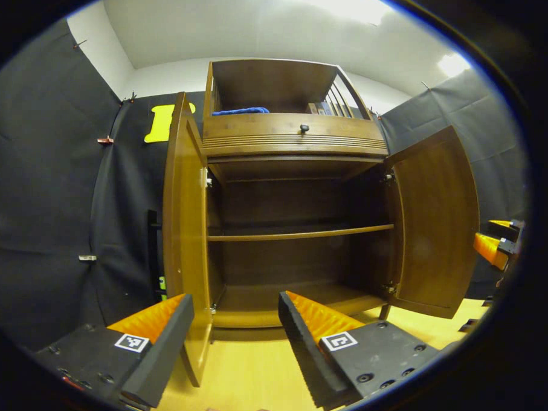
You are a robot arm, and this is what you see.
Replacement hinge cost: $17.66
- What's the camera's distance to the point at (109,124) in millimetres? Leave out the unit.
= 722
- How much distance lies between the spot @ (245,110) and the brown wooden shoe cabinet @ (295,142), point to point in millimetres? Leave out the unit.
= 212
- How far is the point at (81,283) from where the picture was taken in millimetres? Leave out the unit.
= 477
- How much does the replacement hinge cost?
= $17.66
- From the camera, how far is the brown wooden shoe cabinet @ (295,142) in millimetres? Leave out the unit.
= 502
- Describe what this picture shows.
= A fisheye view shows a brown wooden cabinet with its two doors open and empty shelves inside, with black and orange gripper fingers in front and dark fabric hanging around it.
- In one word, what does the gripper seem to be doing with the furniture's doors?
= Opening
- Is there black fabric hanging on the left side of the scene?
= Yes, black fabric hangs on the left side.
